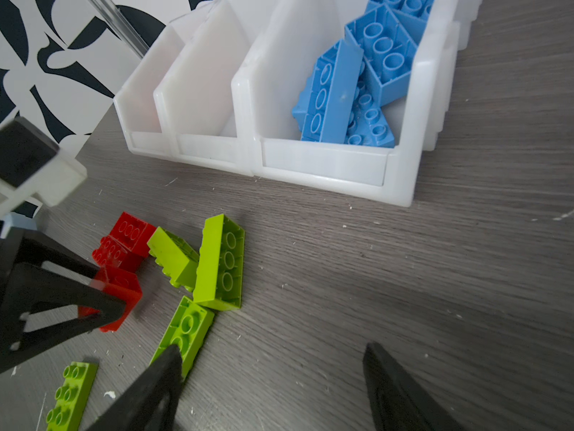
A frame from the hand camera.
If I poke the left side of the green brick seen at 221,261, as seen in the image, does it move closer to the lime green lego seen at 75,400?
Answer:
no
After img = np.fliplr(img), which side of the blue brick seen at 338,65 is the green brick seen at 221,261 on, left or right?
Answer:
right
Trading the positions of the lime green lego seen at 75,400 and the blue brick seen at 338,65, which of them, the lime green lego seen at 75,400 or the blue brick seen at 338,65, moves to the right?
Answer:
the lime green lego
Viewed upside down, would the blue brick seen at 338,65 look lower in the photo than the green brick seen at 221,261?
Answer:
yes
